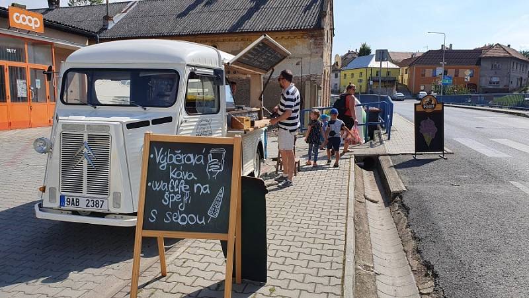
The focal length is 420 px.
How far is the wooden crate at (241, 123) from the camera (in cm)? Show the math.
Opposite edges: (231, 123), (251, 123)
Physical span ≈ 31.8 cm
Span in the image = 251 - 231 = 20 px
Depth = focal length * physical span / span in the image = 420 * 31.8 / 20 = 667.8 cm
